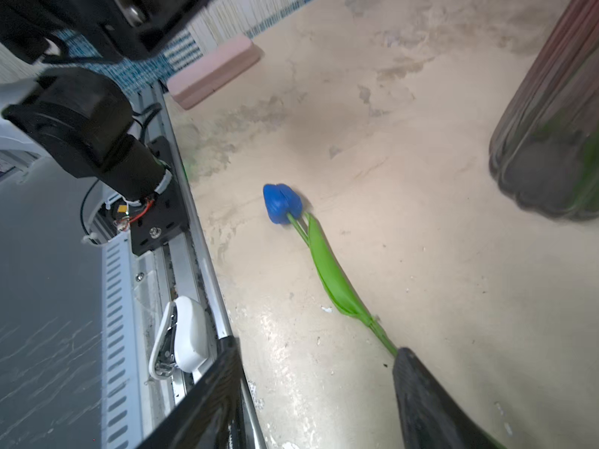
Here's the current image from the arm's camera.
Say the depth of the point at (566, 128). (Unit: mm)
134 mm
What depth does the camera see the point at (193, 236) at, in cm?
30 cm
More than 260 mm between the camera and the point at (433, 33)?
yes
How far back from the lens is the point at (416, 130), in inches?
10 in
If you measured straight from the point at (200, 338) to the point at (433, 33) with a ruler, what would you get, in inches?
17 in
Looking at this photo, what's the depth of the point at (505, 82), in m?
0.25 m
